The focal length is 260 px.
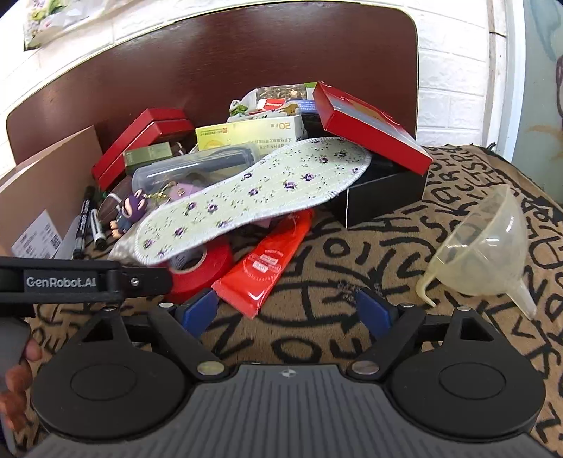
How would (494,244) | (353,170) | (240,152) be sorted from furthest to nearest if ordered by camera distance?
1. (240,152)
2. (353,170)
3. (494,244)

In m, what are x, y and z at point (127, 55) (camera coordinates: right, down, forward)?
(-0.257, -0.273, 0.291)

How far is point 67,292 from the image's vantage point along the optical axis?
9.0 centimetres

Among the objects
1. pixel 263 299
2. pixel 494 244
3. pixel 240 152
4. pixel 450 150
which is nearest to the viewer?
pixel 494 244

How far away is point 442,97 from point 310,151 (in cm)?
35.9

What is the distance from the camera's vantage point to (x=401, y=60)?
319 mm

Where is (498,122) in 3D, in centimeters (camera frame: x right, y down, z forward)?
(44.6, -22.4, 39.3)

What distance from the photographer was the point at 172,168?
25.6cm

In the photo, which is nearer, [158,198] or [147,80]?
[158,198]

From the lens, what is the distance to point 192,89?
1.112 feet

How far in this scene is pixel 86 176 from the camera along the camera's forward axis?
12.62 inches

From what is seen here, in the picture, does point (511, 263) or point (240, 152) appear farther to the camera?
point (240, 152)

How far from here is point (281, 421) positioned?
40mm

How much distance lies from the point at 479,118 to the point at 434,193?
0.337 meters

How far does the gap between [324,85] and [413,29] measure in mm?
212

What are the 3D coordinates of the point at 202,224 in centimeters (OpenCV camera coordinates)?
(-6.7, -0.3, 19.5)

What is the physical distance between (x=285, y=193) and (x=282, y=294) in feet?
0.252

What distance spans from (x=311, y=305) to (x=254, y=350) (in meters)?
0.050

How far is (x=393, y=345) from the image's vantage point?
0.208 feet

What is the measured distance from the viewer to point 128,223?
257 mm

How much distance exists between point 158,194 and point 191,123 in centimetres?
17.4

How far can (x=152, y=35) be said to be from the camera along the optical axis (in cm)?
28.0
